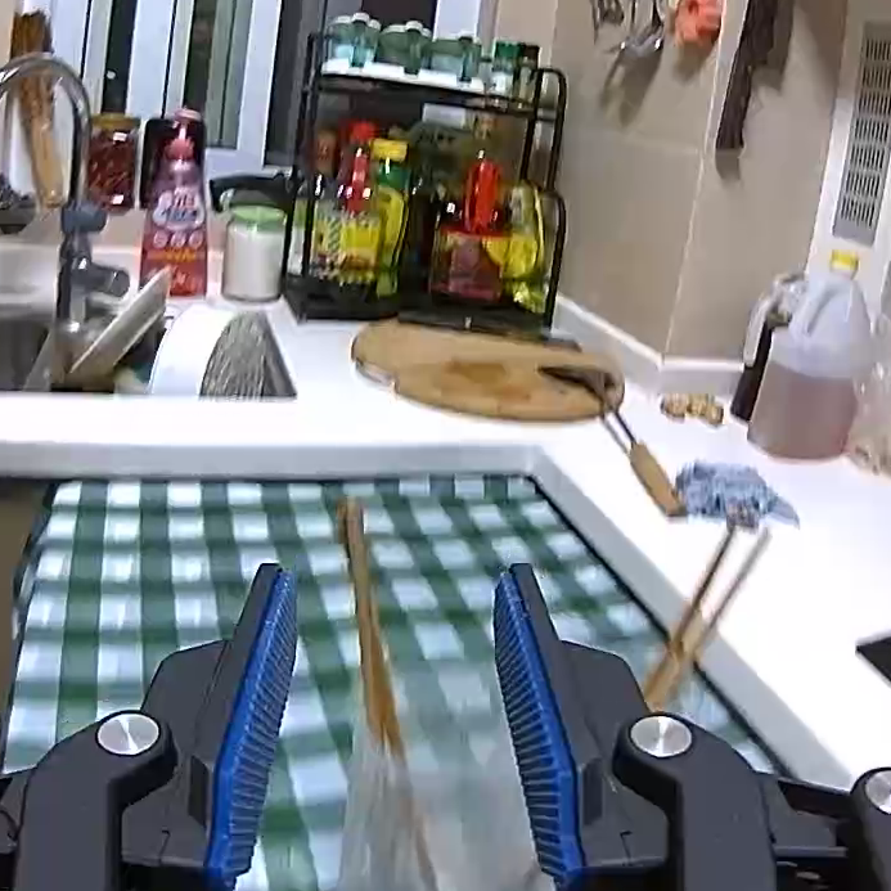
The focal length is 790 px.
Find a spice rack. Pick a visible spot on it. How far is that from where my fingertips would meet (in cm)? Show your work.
Where the fingertips would meet: pixel (398, 593), depth ≈ 13.1 cm
Spice rack: pixel (522, 127), depth ≈ 127.0 cm
Forward = object depth − fingertip depth = 127.0 − 13.1 = 113.9 cm
Right of the fingertips ≈ 20.6 cm
Down from the fingertips ≈ -46.8 cm
Total distance = √(forward² + right² + down²) = √(113.9² + 20.6² + (-46.8)²) = 124.9 cm
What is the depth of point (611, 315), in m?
1.091
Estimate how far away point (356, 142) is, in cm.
110.3
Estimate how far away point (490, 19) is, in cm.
125.3
